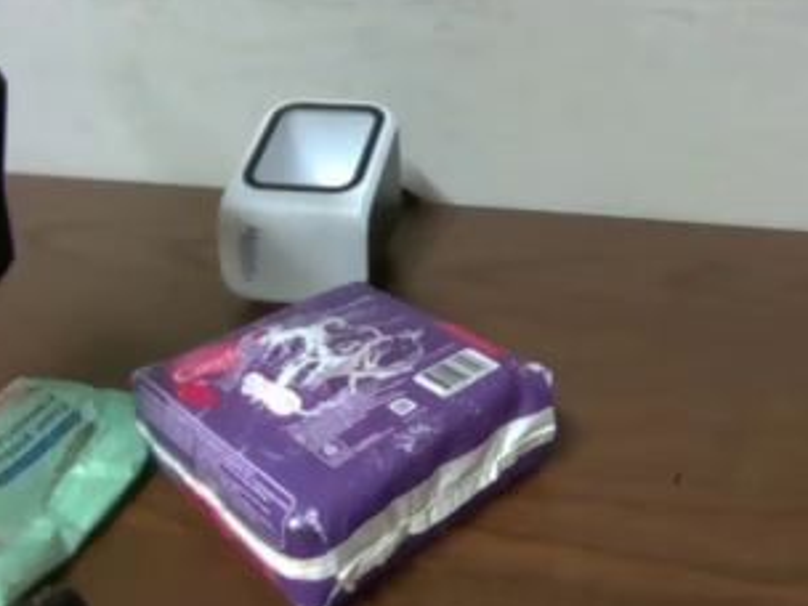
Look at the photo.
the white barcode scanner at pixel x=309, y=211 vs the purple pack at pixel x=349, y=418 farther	the white barcode scanner
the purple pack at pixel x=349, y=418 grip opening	117 millimeters
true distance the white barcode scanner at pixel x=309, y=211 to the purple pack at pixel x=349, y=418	192 millimeters
